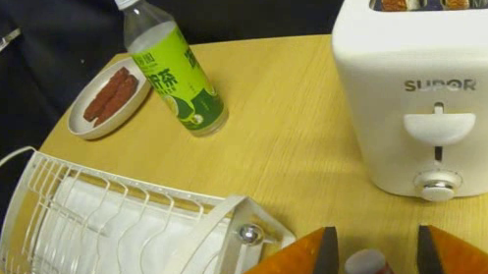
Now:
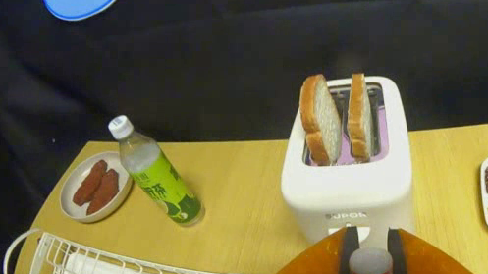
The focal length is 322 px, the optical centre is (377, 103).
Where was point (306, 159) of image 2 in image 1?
[375, 5]
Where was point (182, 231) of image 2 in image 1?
[194, 142]
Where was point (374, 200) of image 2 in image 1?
[485, 60]
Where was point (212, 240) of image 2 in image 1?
[230, 153]
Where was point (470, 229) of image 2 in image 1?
out of view
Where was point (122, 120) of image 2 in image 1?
out of view
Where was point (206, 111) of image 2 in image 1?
[248, 12]
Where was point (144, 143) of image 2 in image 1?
[159, 21]
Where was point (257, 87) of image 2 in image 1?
out of view
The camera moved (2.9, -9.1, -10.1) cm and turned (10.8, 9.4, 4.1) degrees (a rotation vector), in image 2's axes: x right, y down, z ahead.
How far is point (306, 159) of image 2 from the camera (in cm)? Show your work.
Same point in image 1: (375, 5)
Lens distortion: too large to triangulate
Depth: about 30.8 cm
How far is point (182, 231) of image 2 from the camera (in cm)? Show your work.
Same point in image 1: (194, 142)
Lens distortion: too large to triangulate
Depth: about 39.2 cm
